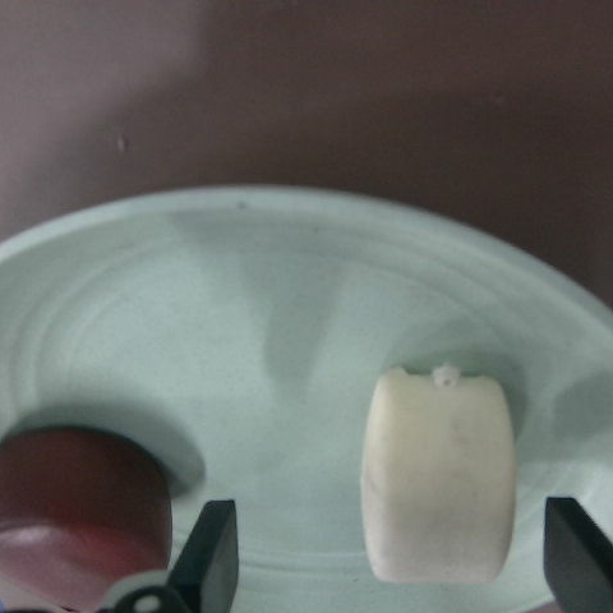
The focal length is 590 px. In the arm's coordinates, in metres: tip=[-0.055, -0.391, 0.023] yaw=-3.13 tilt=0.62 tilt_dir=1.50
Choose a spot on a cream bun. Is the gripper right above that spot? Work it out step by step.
Cream bun: pixel (438, 471)
Going straight down, the gripper lands at: (387, 520)
Offset right in the picture ≈ 0.010 m
Offset up in the picture ≈ 0.031 m
Picture right, in the arm's axes = (cos(yaw), sin(yaw)) = (cos(-3.13), sin(-3.13)) = (-1.000, -0.012)
Picture up, in the arm's axes = (-sin(yaw), cos(yaw)) = (0.012, -1.000)
Move = offset right * picture right + offset up * picture up = 0.010 * (-1.000, -0.012) + 0.031 * (0.012, -1.000) = (-0.010, -0.031) m
New position = tip + move = (-0.055, -0.391) + (-0.010, -0.031) = (-0.065, -0.422) m
Distance to move = sqrt((-0.010)^2 + (-0.031)^2) = 0.033 m
Lined up (within 0.02 m)? 0.033 >= 0.02, so no
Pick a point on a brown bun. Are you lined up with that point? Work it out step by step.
Brown bun: pixel (72, 510)
Going straight down, the gripper lands at: (387, 520)
Offset right in the picture ≈ -0.083 m
Offset up in the picture ≈ 0.009 m
Picture right, in the arm's axes = (cos(yaw), sin(yaw)) = (cos(-3.13), sin(-3.13)) = (-1.000, -0.012)
Picture up, in the arm's axes = (-sin(yaw), cos(yaw)) = (0.012, -1.000)
Move = offset right * picture right + offset up * picture up = -0.083 * (-1.000, -0.012) + 0.009 * (0.012, -1.000) = (0.083, -0.008) m
New position = tip + move = (-0.055, -0.391) + (0.083, -0.008) = (0.028, -0.399) m
Distance to move = sqrt(0.083^2 + (-0.008)^2) = 0.083 m
Lined up (within 0.02 m)? 0.083 >= 0.02, so no
